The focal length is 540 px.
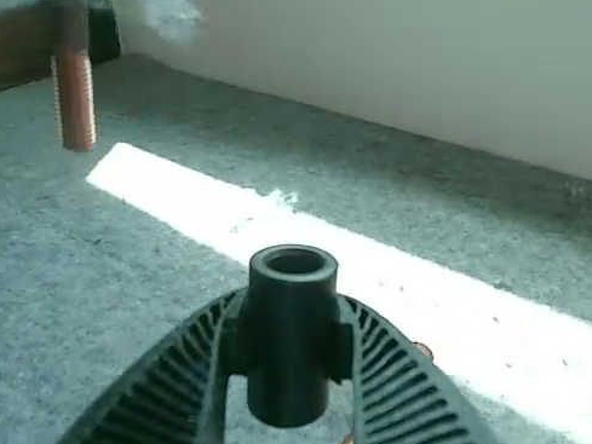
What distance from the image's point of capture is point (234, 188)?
455 mm

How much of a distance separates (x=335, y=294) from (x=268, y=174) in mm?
359

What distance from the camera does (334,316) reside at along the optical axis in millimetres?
117

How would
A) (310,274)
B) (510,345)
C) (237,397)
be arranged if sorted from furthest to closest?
(510,345) → (237,397) → (310,274)

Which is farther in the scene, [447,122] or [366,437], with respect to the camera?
[447,122]

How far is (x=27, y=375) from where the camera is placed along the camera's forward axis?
0.980 ft

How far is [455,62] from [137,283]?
32.3cm

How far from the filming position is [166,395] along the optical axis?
0.092 metres

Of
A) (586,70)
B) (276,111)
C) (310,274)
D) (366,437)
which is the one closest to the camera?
(366,437)

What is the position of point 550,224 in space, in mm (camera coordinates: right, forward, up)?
(188, 398, -2)

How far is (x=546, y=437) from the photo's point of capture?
25.5cm

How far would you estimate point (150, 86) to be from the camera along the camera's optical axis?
66.1cm

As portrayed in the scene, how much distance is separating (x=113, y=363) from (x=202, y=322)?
0.212m

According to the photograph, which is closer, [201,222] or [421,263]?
[421,263]

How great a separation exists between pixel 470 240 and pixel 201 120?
0.314 meters

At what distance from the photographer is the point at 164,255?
381mm

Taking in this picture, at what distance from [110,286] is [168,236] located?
0.059 meters

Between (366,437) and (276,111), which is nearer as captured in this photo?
(366,437)

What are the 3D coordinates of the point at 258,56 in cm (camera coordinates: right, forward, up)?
(-4.3, 61.5, 18.8)

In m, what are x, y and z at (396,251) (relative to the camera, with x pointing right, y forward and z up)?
(0.070, 0.377, -0.020)

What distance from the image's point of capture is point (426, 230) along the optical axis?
1.297ft

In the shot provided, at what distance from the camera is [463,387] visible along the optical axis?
28.0cm

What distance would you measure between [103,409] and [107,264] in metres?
0.305
